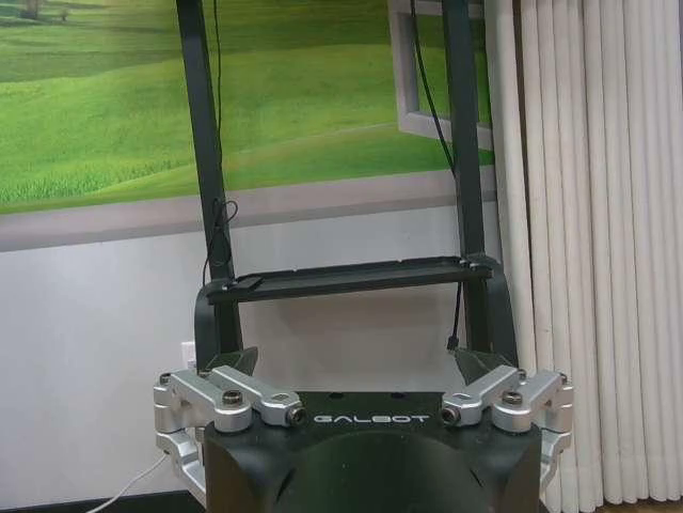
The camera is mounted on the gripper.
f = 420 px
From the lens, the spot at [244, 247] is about 97.3cm away.
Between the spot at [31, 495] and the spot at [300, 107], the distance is 114.3cm.
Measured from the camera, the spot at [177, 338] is 99.0cm away.
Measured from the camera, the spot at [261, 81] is 93.3cm away.
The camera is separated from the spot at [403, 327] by 100.2cm.
